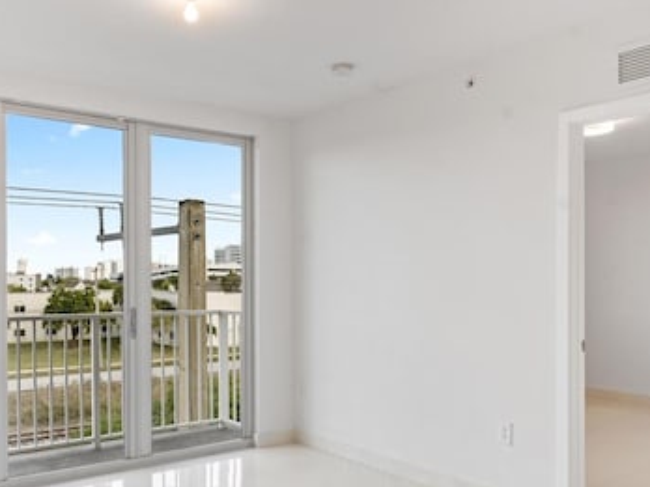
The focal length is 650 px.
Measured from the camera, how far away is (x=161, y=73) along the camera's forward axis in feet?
12.7

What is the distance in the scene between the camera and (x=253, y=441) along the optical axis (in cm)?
474

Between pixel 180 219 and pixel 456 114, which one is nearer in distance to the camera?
pixel 456 114

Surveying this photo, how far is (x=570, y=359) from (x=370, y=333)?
1.46m

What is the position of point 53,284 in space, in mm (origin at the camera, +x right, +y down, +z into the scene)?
(-1771, 268, 4138)

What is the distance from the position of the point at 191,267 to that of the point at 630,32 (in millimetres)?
3084

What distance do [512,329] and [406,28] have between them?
1.64 metres

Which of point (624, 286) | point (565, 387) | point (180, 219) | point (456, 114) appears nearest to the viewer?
point (565, 387)

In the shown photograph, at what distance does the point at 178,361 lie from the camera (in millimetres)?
4786

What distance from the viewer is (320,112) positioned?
4815 millimetres

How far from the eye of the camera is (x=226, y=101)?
451 cm

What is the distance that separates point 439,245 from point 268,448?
6.63 ft

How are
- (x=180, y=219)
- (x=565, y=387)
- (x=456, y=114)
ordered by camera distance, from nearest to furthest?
(x=565, y=387) → (x=456, y=114) → (x=180, y=219)

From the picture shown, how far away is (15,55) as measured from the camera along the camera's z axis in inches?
138

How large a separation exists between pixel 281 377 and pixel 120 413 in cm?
120

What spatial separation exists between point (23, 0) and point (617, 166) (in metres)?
5.76

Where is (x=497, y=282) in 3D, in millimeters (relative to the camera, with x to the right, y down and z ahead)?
(932, 218, 3584)

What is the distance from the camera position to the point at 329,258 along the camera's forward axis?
4.72 meters

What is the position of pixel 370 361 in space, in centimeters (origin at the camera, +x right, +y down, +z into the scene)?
(30, 80, 436)

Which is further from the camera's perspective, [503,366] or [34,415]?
[34,415]

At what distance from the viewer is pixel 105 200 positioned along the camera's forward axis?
428 cm

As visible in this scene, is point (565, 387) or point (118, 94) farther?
point (118, 94)

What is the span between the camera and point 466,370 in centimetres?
373
